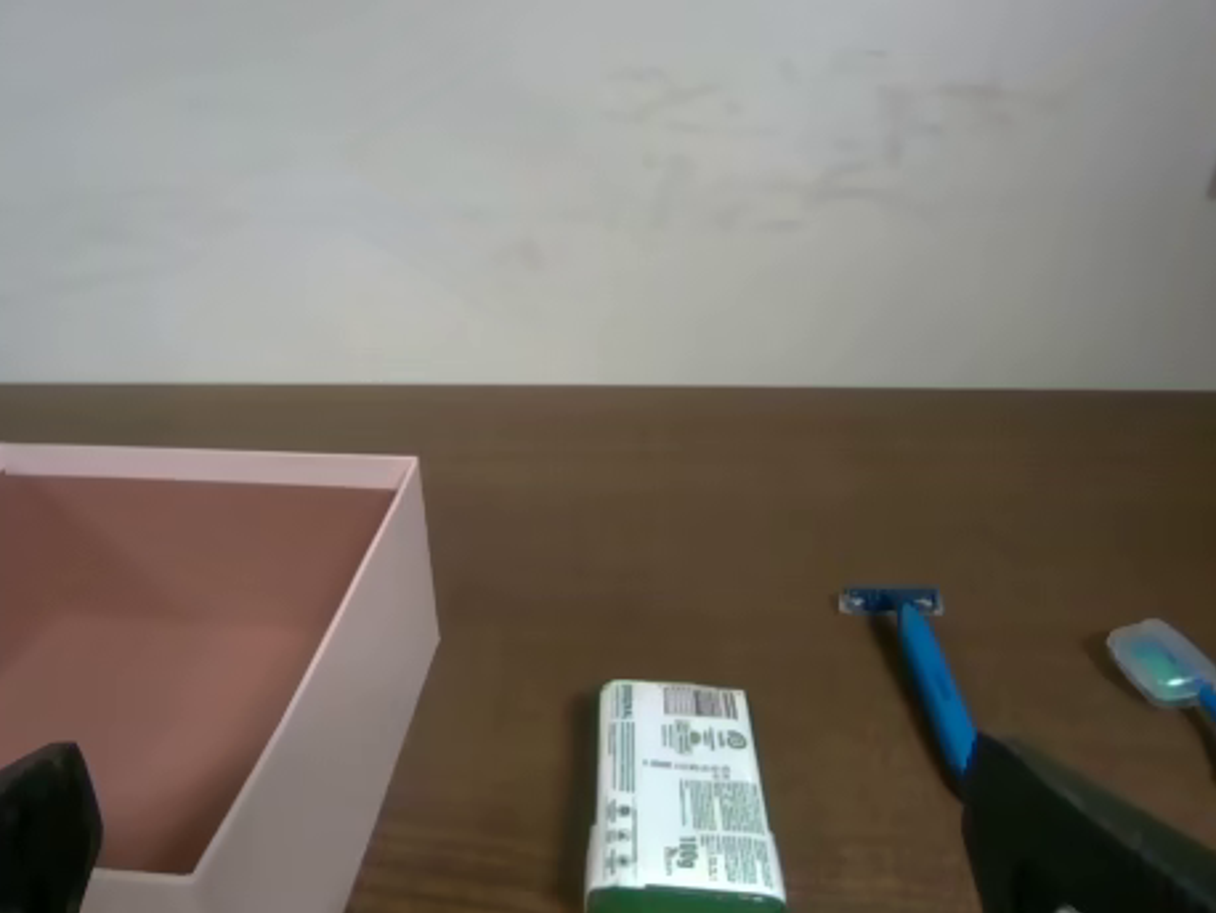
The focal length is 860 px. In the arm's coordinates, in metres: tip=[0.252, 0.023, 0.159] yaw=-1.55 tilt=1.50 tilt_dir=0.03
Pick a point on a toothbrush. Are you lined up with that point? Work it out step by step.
Toothbrush: at (1166, 667)
Spot straight below the gripper: below the image
Error right in the image ≈ 0.244 m
Error up in the image ≈ 0.189 m
Image right, in the arm's axes = (cos(yaw), sin(yaw)) = (cos(-1.55), sin(-1.55)) = (0.021, -1.000)
Image up, in the arm's axes = (-sin(yaw), cos(yaw)) = (1.000, 0.021)
Move = error right × image right + error up × image up = 0.244 × (0.021, -1.000) + 0.189 × (1.000, 0.021) = (0.194, -0.240) m
New position = tip + move = (0.252, 0.023) + (0.194, -0.240) = (0.446, -0.217) m
Length of the move = √(0.194² + (-0.240)²) = 0.309 m
Lined up (within 0.02 m)? 0.309 ≥ 0.02, so no
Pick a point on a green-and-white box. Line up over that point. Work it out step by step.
Green-and-white box: at (683, 863)
Spot straight below the gripper: below the image
Error right in the image ≈ 0.043 m
Error up in the image ≈ 0.097 m
Image right, in the arm's axes = (cos(yaw), sin(yaw)) = (cos(-1.55), sin(-1.55)) = (0.021, -1.000)
Image up, in the arm's axes = (-sin(yaw), cos(yaw)) = (1.000, 0.021)
Move = error right × image right + error up × image up = 0.043 × (0.021, -1.000) + 0.097 × (1.000, 0.021) = (0.098, -0.041) m
New position = tip + move = (0.252, 0.023) + (0.098, -0.041) = (0.350, -0.018) m
Length of the move = √(0.098² + (-0.041)²) = 0.106 m
Lined up to begin with (within 0.02 m)? 0.106 ≥ 0.02, so no
